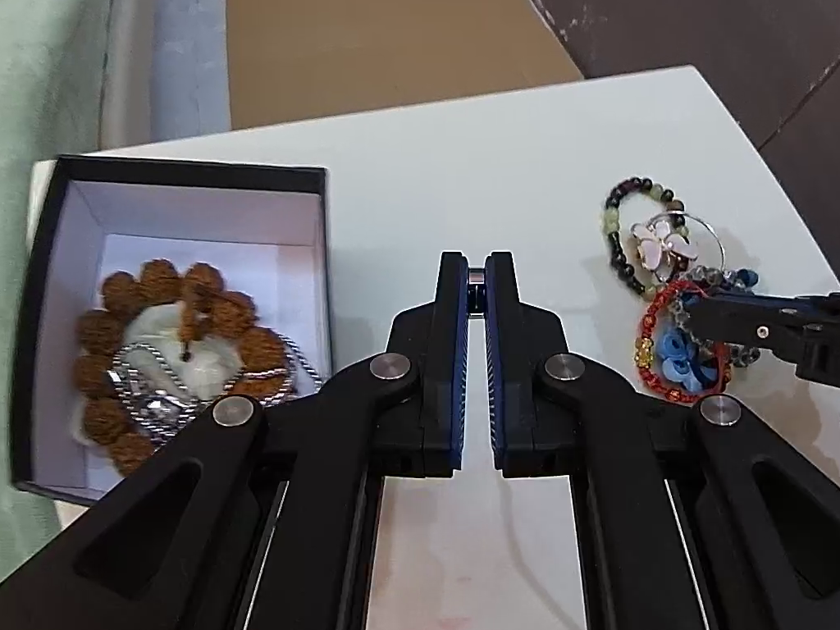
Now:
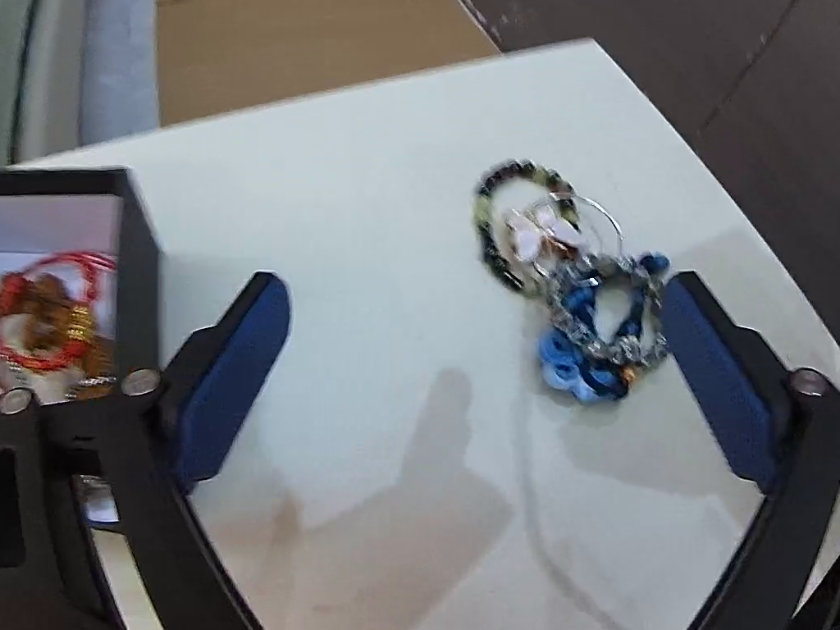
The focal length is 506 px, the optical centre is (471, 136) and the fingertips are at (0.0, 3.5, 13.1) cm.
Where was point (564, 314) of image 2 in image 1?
[686, 317]
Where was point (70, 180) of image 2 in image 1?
[248, 175]
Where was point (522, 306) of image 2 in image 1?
[642, 307]
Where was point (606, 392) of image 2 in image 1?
[710, 386]
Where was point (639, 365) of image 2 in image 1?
[737, 365]
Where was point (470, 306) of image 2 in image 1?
[596, 305]
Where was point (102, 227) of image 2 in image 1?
[274, 220]
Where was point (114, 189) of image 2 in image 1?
[316, 188]
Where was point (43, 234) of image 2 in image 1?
[188, 221]
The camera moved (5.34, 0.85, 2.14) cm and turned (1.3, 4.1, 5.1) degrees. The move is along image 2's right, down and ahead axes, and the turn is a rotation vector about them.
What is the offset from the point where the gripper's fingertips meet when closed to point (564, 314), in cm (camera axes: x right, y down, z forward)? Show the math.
Same point in image 1: (686, 317)
Lens distortion: too large to triangulate
Estimated depth: about 19.3 cm
Right of the camera: about 3.8 cm
Down from the camera: about 7.2 cm
From the fingertips = (right, down, depth) - fingertips = (3.8, 7.2, 19.3) - (0.0, 3.5, 13.1) = (3.8, 3.7, 6.2) cm
Between the fingers? no
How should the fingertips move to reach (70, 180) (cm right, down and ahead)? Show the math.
Same point in image 1: (248, 175)
Lens distortion: too large to triangulate
Estimated depth: about 13.3 cm
Right of the camera: about -13.9 cm
Down from the camera: about 1.5 cm
From the fingertips = (right, down, depth) - fingertips = (-13.9, 1.5, 13.3) - (0.0, 3.5, 13.1) = (-13.9, -2.0, 0.2) cm
Between the fingers? no
